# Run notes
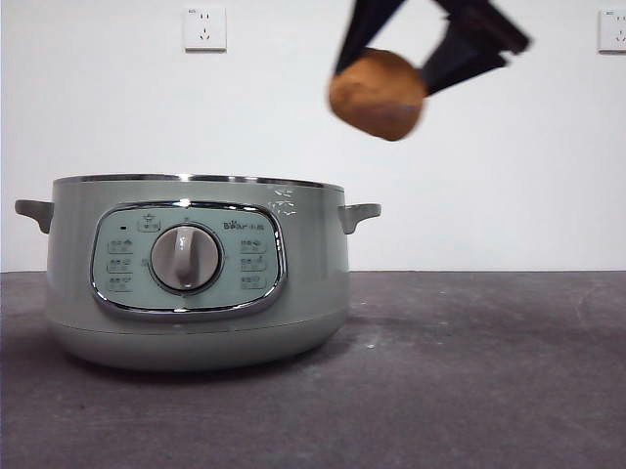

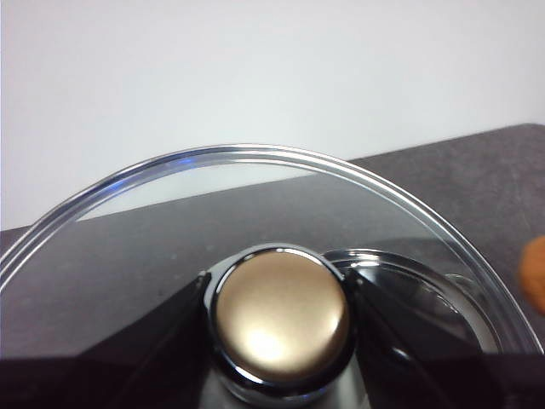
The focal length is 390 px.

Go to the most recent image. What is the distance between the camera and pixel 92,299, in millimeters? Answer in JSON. {"result_mm": 622}
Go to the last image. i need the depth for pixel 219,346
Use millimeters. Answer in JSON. {"result_mm": 94}
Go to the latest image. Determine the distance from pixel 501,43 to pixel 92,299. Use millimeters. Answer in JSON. {"result_mm": 1017}
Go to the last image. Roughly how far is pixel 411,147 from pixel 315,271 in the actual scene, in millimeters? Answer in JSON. {"result_mm": 969}
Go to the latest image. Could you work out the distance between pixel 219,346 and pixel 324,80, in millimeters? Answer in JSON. {"result_mm": 797}
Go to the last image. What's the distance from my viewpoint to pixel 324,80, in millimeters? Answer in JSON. {"result_mm": 824}
